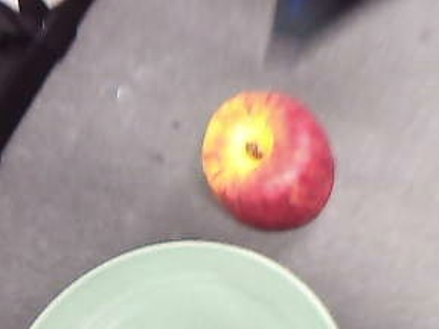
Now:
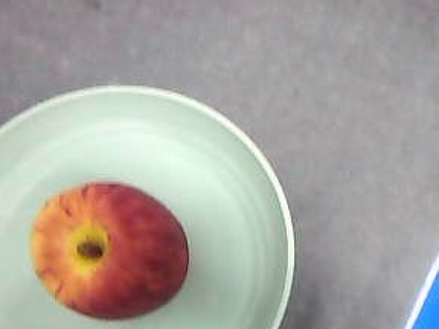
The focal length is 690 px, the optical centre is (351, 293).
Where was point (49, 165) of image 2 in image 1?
[111, 323]
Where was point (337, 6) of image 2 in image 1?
[391, 147]
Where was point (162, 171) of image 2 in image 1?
[221, 323]
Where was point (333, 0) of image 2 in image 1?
[386, 141]
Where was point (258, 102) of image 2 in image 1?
[315, 248]
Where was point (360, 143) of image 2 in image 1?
[421, 285]
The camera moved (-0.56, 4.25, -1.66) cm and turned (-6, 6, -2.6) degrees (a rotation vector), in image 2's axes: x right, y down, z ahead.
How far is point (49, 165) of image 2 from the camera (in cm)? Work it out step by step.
Same point in image 1: (111, 323)
Lens distortion: small
Corrected for the turn = (111, 323) rotated by (6, -6, 2.6) degrees = (27, 237)
Shift in y = 237 - 165 = 72 px
Pixels from centre = 237 - 293 = -56 px
Depth = (focal length * move down - pixels from centre * move ahead) / shift = (690 * 4.25 - (-56) * (-1.66)) / 72 = (2932.5 - 92.96) / 72 = 2839.54 / 72 = 39.4 cm
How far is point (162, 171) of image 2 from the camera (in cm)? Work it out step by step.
Same point in image 1: (221, 323)
Lens distortion: small
Corrected for the turn = (221, 323) rotated by (6, -6, 2.6) degrees = (144, 243)
Shift in y = 243 - 171 = 72 px
Pixels from centre = 243 - 293 = -50 px
Depth = (focal length * move down - pixels from centre * move ahead) / shift = (690 * 4.25 - (-50) * (-1.66)) / 72 = (2932.5 - 83) / 72 = 2849.5 / 72 = 39.6 cm
